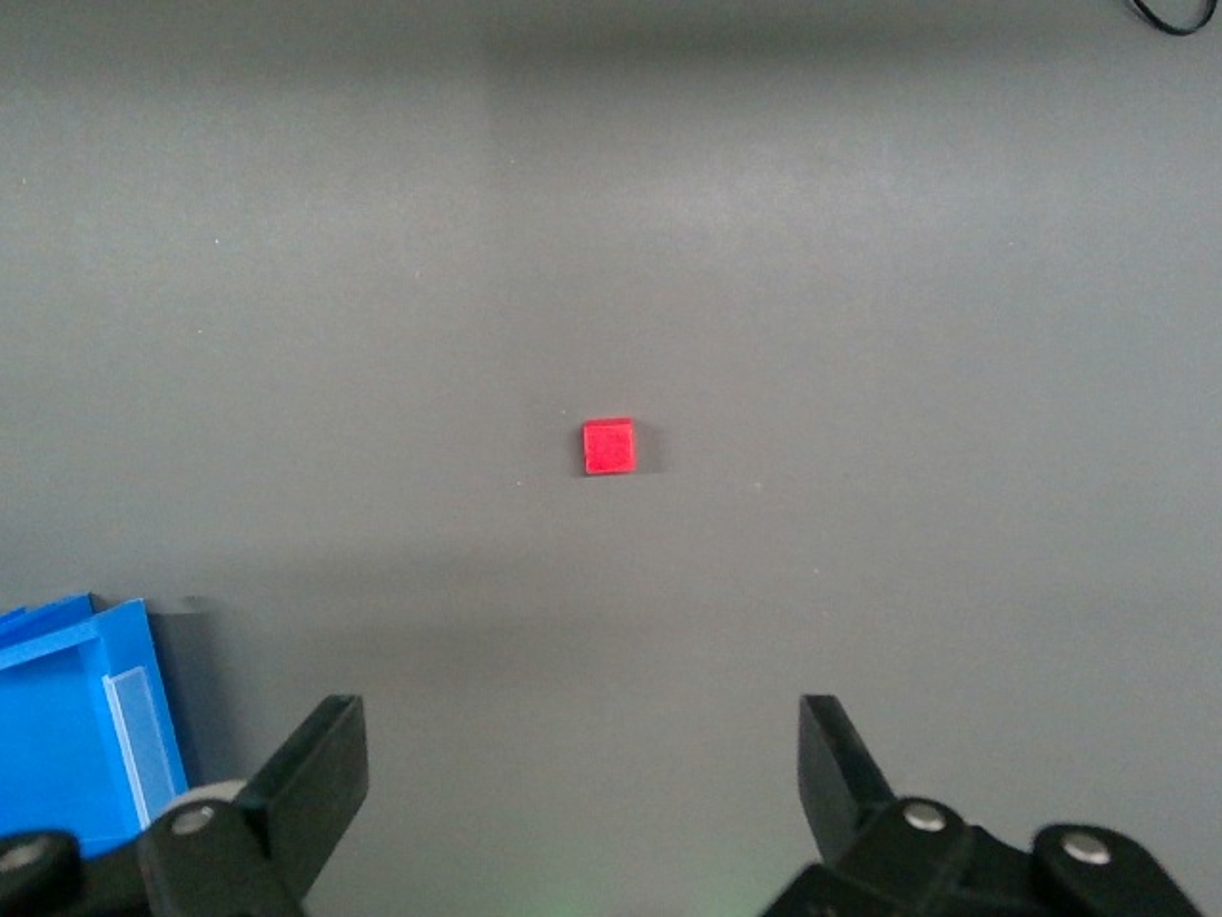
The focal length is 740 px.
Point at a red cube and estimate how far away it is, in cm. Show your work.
Position in the image: (608, 438)
Opposite edges: (607, 418), (611, 471)
Size in pixels = sqrt((611 - 607)^2 + (471 - 418)^2) = 53 px
Actual size: about 4.1 cm
Depth = focal length * actual size / size in pixels = 740 * 4.1 / 53 = 57.2 cm
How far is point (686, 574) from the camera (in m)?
0.604
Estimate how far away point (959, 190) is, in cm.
54.8
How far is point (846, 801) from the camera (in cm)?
11.5
